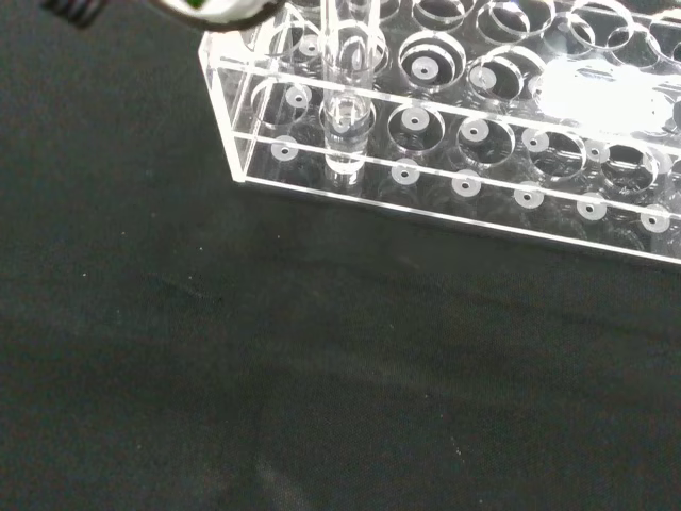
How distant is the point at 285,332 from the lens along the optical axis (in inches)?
9.12

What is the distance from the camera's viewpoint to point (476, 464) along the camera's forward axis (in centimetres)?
21.7

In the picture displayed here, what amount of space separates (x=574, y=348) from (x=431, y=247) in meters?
0.06

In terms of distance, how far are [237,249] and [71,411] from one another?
78 mm

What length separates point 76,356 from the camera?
0.741 feet

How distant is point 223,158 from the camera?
0.26 m

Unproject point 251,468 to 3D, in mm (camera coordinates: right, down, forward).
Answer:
(-30, 70, 214)

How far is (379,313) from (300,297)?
2.9 cm

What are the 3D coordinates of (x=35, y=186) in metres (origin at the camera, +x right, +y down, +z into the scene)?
(-0.117, -0.027, 0.249)

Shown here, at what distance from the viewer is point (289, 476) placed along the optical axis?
21.4cm

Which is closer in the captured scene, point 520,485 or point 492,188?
point 520,485

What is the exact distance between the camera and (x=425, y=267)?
24.2 cm

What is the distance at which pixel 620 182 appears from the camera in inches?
9.33

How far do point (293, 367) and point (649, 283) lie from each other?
0.443 ft

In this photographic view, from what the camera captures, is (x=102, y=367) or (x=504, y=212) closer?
(x=102, y=367)

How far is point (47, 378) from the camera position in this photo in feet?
0.73

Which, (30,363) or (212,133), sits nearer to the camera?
(30,363)
